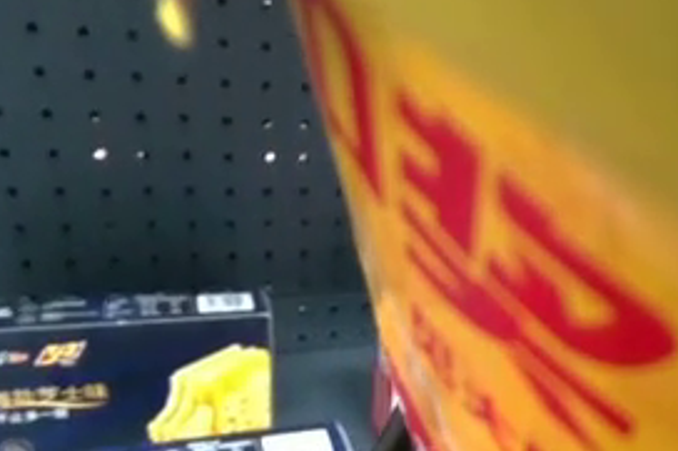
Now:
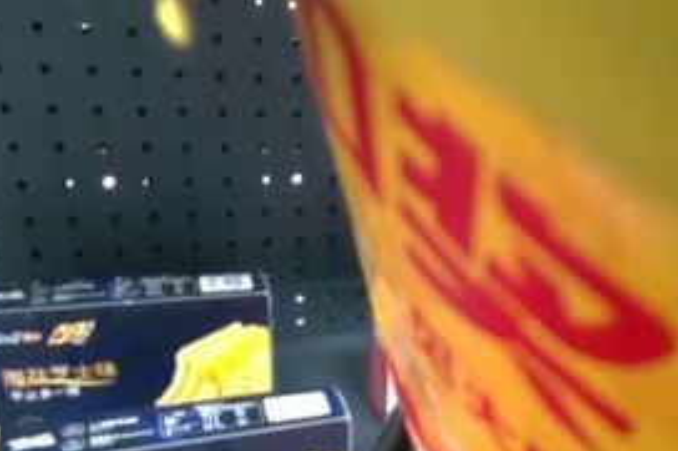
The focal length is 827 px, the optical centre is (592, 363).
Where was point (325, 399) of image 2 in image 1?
[327, 438]
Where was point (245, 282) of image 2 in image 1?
[245, 302]
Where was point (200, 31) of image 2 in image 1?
[202, 34]
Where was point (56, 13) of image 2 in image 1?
[52, 14]
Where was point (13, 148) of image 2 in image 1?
[4, 153]
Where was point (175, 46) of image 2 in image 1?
[176, 49]
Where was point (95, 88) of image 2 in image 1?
[92, 92]
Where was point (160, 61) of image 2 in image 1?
[161, 64]
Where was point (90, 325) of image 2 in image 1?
[81, 345]
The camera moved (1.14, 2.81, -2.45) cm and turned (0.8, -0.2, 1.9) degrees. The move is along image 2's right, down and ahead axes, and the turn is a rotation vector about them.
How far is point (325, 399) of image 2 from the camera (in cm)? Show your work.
Same point in image 1: (327, 438)
Lens distortion: small
Corrected for the turn = (327, 438) rotated by (-0.8, 0.2, -1.9) degrees = (333, 458)
Disparity in y = 458 - 399 = 59 px
Pixels from centre = 458 - 363 = 95 px
Depth = (focal length × move down - pixels from centre × move ahead) / disparity = (827 × 2.81 - 95 × (-2.45)) / 59 = (2323.87 - (-232.75)) / 59 = 2556.62 / 59 = 43.3 cm
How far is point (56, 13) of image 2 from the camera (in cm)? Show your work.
Same point in image 1: (52, 14)
Lens distortion: small
Corrected for the turn = (52, 14) rotated by (-0.8, 0.2, -1.9) degrees = (48, 46)
Disparity in y = 46 - 13 = 33 px
Pixels from centre = 46 - 363 = -317 px
Depth = (focal length × move down - pixels from centre × move ahead) / disparity = (827 × 2.81 - (-317) × (-2.45)) / 33 = (2323.87 - 776.65) / 33 = 1547.22 / 33 = 46.9 cm
